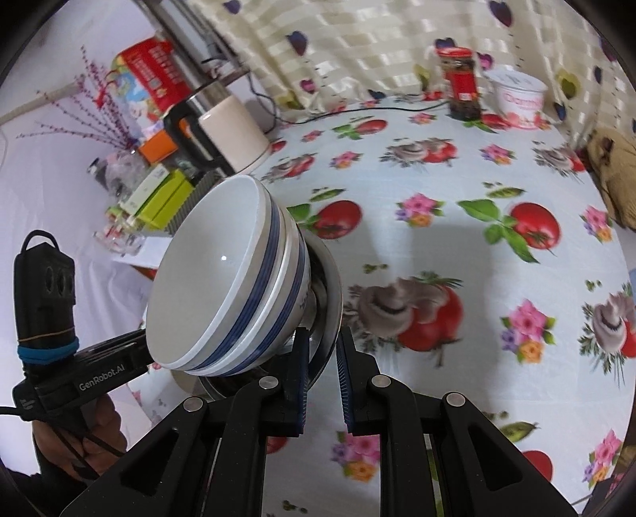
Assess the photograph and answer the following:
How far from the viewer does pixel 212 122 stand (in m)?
0.407

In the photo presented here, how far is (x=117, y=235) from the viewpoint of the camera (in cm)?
60.5

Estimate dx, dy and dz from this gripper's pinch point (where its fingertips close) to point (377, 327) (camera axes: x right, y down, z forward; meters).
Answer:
(0.054, 0.015, 0.084)

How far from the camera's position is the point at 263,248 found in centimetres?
8.9

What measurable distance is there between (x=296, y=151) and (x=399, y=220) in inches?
12.52

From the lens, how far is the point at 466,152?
0.275 m

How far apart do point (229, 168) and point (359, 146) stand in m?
0.297

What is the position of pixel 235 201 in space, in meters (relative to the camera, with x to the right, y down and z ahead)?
(-0.049, -0.041, 0.137)

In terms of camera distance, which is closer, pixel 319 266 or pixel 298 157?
pixel 319 266

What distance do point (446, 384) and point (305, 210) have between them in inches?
11.16

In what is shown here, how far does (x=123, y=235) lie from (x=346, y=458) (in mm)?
863

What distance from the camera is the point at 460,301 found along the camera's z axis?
0.620 ft

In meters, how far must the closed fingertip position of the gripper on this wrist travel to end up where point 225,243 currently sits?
0.086

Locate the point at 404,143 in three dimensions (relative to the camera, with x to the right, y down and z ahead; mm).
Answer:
(142, -205, 339)

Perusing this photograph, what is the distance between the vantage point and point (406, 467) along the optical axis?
0.133 feet

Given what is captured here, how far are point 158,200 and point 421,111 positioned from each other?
63.5cm

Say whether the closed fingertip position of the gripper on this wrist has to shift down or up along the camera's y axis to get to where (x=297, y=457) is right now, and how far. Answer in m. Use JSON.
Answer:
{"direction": "down", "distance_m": 0.132}

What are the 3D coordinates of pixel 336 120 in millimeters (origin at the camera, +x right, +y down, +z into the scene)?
(46, -348, 491)

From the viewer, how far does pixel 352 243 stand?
0.275 meters

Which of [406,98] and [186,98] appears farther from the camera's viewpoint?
[406,98]

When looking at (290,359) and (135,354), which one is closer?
(290,359)

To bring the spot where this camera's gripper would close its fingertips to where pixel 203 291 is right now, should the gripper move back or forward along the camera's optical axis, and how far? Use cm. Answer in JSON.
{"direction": "forward", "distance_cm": 2.2}

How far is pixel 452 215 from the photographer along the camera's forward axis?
0.236 m

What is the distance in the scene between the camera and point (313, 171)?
0.397 meters

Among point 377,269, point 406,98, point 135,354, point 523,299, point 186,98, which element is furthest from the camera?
point 406,98

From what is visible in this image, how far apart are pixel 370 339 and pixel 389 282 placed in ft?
0.192

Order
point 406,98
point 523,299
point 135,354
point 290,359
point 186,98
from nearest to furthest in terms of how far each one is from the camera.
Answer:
1. point 290,359
2. point 135,354
3. point 523,299
4. point 186,98
5. point 406,98
